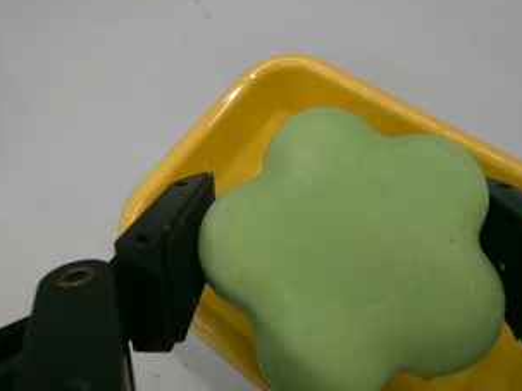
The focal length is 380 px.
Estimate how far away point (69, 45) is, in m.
0.194
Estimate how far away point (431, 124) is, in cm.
11.7
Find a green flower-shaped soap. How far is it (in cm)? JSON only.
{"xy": [341, 254], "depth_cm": 6.2}
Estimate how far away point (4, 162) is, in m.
0.166
